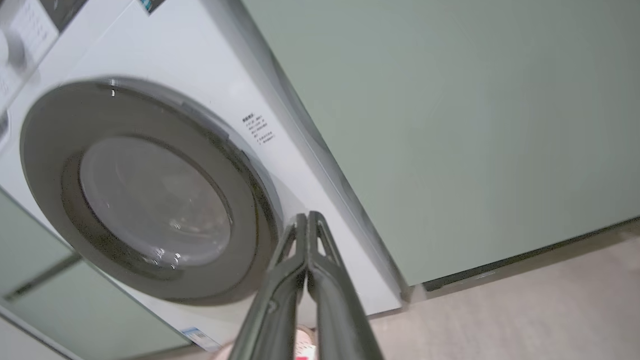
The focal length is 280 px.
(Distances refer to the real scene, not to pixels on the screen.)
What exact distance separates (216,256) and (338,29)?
1.482ft

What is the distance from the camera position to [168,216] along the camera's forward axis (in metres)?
0.56

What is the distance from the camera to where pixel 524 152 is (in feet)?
1.35

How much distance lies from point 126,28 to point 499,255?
27.83 inches

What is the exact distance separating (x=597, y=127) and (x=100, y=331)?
4.234 feet

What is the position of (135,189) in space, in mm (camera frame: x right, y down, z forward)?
(-367, 20, 522)

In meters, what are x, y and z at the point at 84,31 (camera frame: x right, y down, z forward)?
(-0.321, -0.205, 0.343)

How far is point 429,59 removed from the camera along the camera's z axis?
0.35 metres

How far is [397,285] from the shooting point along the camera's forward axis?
623 mm

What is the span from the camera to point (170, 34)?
0.34 meters

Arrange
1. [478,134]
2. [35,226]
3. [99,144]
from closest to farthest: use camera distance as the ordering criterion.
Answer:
1. [478,134]
2. [99,144]
3. [35,226]

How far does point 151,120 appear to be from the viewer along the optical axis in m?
0.39

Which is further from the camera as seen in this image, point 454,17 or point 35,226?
point 35,226

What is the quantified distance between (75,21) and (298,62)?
0.31 metres

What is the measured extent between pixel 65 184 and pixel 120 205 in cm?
10.3

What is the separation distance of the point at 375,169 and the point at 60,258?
77.5cm

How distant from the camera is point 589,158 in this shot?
0.41 meters

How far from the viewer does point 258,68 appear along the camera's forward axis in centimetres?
36.5

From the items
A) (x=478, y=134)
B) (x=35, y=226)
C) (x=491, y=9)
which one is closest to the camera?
(x=491, y=9)

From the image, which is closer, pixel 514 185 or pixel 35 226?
pixel 514 185

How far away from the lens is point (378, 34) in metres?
0.34

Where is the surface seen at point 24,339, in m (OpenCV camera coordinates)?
(-1.013, 0.547, 0.829)

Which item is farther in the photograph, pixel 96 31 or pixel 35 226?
pixel 35 226
